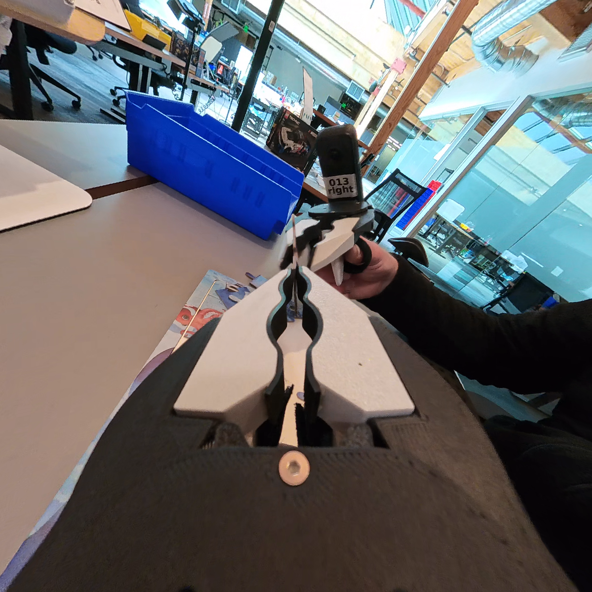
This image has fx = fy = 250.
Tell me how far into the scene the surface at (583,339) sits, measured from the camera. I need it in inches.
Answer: approx. 12.4 in
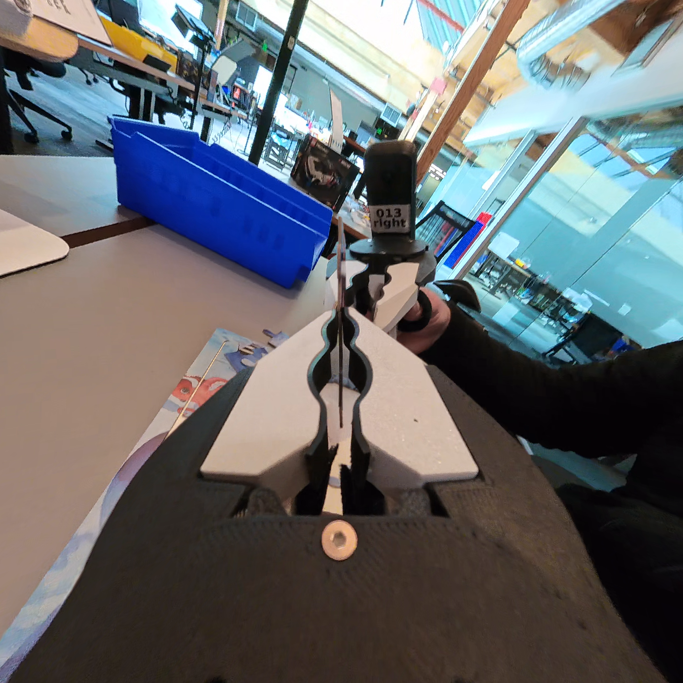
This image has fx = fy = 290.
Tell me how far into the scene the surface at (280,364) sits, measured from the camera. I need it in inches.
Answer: approx. 3.8 in
